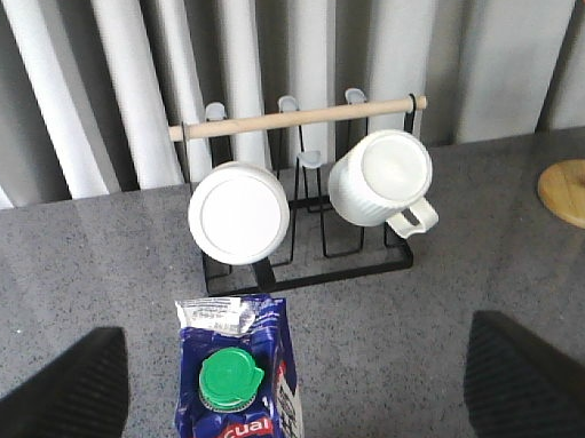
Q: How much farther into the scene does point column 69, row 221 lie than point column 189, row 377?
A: Approximately 38.4 centimeters.
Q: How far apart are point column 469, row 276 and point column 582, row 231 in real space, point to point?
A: Roughly 15.8 centimeters in a straight line.
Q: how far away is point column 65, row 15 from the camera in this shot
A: Around 60.4 centimeters.
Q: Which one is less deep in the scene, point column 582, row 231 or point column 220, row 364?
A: Point column 220, row 364 is closer.
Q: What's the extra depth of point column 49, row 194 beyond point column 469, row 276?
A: Roughly 13.8 centimeters.
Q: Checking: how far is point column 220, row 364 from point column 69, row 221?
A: Approximately 45.8 centimeters.
